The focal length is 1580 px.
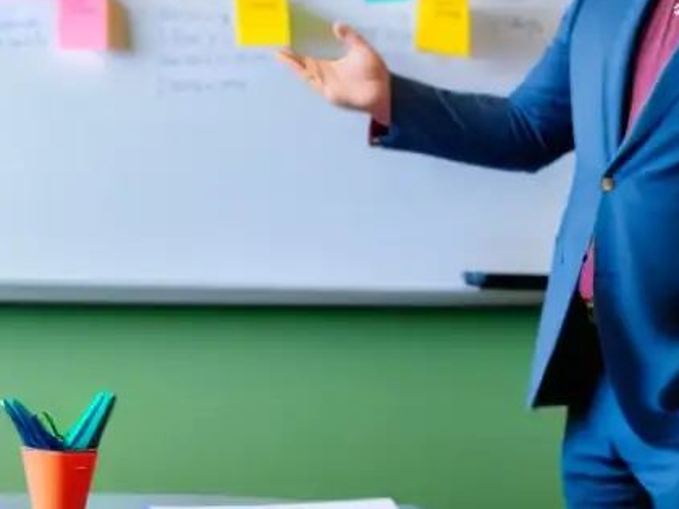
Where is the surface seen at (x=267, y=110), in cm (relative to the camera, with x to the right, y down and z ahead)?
(-13, -25, 278)

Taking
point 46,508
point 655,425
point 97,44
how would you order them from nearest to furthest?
point 46,508 → point 655,425 → point 97,44

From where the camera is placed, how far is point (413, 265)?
9.24 ft

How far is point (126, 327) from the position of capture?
279cm

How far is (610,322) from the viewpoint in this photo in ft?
6.76

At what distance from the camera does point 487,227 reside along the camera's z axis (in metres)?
2.83

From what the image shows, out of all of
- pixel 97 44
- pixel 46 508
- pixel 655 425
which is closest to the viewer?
pixel 46 508

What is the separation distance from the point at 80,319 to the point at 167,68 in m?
0.47

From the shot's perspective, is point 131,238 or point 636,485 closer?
point 636,485

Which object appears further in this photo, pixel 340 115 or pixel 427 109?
pixel 340 115

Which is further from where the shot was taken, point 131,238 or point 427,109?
point 131,238

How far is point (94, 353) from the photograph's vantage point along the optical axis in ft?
9.13

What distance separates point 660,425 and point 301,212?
3.06 feet

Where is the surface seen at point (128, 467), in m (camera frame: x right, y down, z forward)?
(-0.37, 0.38, 2.79)

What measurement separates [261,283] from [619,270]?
2.86 feet

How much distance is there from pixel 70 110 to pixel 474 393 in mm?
873

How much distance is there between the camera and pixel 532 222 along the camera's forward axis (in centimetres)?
284

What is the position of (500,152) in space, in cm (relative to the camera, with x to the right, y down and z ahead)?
(24, -15, 239)

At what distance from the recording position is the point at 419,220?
2817 mm

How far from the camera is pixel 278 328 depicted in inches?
111

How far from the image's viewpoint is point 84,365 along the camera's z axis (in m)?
2.78

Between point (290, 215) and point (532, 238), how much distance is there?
431mm

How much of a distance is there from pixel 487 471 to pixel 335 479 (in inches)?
10.6
